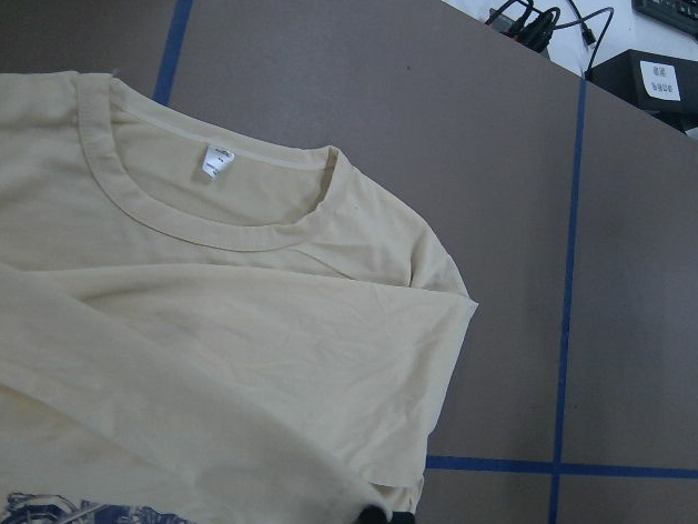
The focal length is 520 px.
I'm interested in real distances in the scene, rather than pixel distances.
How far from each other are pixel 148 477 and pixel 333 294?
0.167 metres

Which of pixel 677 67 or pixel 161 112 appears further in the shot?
pixel 677 67

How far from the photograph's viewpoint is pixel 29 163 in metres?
0.301

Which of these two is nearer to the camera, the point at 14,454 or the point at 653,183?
the point at 14,454

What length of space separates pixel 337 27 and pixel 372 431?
315mm

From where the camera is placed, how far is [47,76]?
12.20 inches

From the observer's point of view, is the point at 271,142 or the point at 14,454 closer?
the point at 14,454

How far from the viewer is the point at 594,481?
491 millimetres

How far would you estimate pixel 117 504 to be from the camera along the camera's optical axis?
298mm

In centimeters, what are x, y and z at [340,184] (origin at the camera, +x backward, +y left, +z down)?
(-39.1, 0.7, -5.8)

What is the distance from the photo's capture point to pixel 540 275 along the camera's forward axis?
1.606ft

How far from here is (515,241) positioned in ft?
1.573

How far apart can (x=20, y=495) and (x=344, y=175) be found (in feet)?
0.936

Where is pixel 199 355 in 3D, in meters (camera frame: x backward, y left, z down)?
(-0.328, 0.095, 0.060)

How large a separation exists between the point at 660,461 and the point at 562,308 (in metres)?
0.213

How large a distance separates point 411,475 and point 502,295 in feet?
0.597

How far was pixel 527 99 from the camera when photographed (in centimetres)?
51.0

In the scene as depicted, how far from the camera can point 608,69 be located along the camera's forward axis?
0.687m

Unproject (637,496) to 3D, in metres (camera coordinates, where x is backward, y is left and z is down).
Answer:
(-0.517, -0.292, 0.238)

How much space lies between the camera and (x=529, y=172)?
1.639 feet

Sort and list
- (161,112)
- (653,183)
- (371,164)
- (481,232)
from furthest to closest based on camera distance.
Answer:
(653,183) → (481,232) → (371,164) → (161,112)

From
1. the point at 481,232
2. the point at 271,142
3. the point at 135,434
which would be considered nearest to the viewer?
the point at 135,434

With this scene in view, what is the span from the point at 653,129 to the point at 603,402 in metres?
0.328
